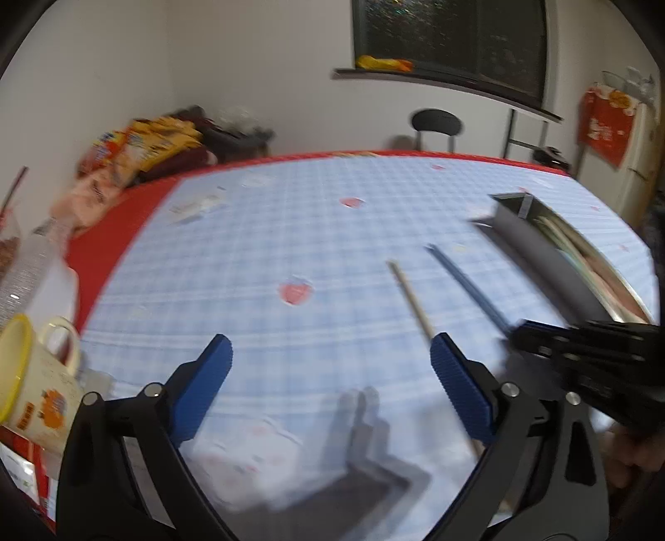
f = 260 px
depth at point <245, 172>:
426 millimeters
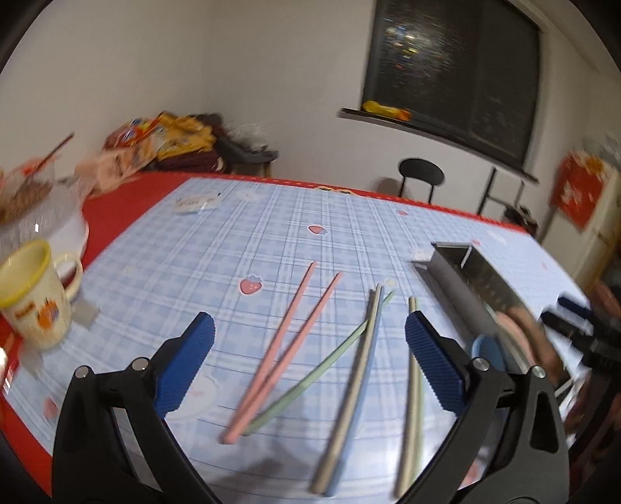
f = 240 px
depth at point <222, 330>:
202 millimeters
